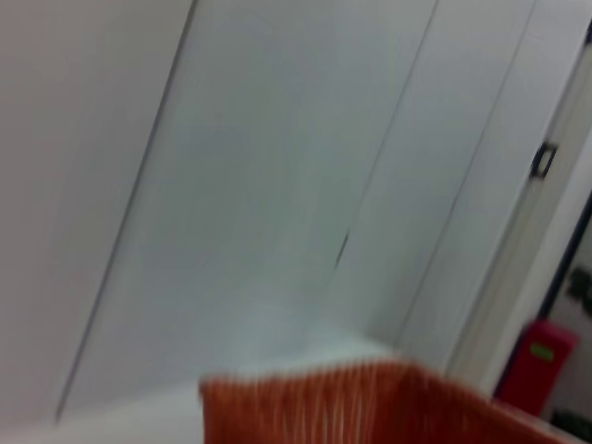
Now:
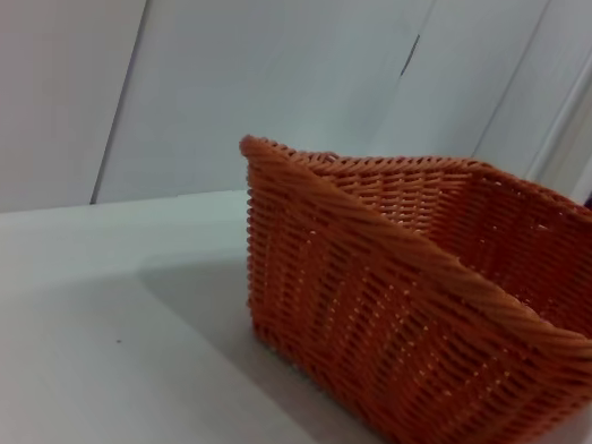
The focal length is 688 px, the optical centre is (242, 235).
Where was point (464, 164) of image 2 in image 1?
[394, 367]
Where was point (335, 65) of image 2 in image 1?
[279, 267]
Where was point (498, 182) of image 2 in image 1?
[425, 385]
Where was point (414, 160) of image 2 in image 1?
[349, 370]
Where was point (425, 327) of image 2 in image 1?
out of view
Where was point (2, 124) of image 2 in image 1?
out of view
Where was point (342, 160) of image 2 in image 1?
[286, 384]
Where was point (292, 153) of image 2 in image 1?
[241, 389]
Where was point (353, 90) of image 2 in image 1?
[296, 284]
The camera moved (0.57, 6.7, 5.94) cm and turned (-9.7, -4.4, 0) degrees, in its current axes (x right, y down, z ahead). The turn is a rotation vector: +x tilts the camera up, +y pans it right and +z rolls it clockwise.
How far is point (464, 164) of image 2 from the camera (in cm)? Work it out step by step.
Match in image 1: (394, 367)
Lens distortion: small
Corrected for the turn = (394, 367) rotated by (9.7, 4.4, 0) degrees = (447, 250)
Disparity in y = 250 − 164 = 86 px
Pixels from centre = 250 − 235 = 15 px
Depth = (focal length × move down − pixels from centre × move ahead) / disparity = (688 × 6.7 − 15 × 5.94) / 86 = (4609.6 − 89.1) / 86 = 4520.5 / 86 = 52.6 cm
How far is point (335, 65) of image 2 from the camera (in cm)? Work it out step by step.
Match in image 1: (279, 267)
Lens distortion: small
Corrected for the turn = (279, 267) rotated by (9.7, 4.4, 0) degrees = (333, 150)
Disparity in y = 150 − 65 = 85 px
Pixels from centre = 150 − 235 = -85 px
Depth = (focal length × move down − pixels from centre × move ahead) / disparity = (688 × 6.7 − (-85) × 5.94) / 85 = (4609.6 − (-504.9)) / 85 = 5114.5 / 85 = 60.2 cm
